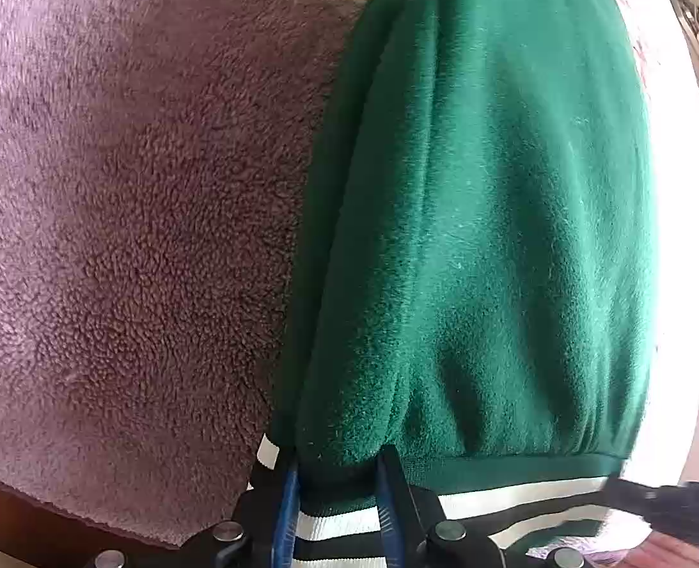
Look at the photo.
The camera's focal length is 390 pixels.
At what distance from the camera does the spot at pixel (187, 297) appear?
14.6 centimetres.
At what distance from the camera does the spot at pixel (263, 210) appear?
15.3 centimetres.
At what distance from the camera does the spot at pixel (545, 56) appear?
14.0 centimetres.
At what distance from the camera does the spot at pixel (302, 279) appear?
11.9 centimetres.
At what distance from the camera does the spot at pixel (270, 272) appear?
15.4 centimetres.
